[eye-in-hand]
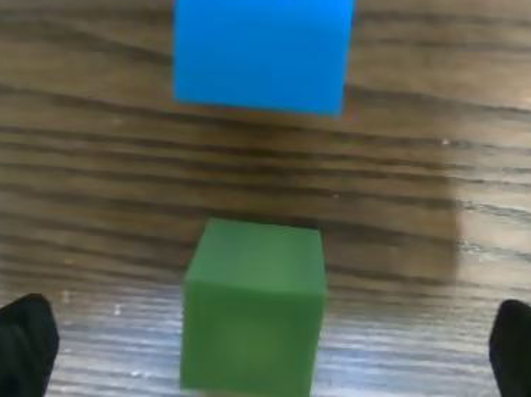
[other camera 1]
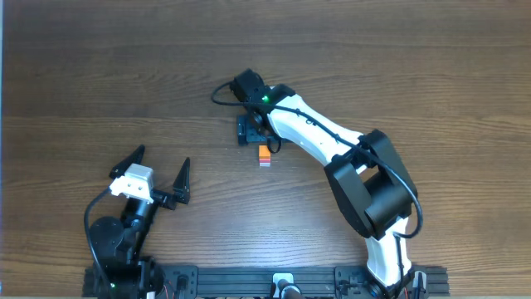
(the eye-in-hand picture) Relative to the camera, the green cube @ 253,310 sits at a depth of 8.9 cm.
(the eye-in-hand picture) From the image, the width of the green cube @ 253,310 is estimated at 2.7 cm.
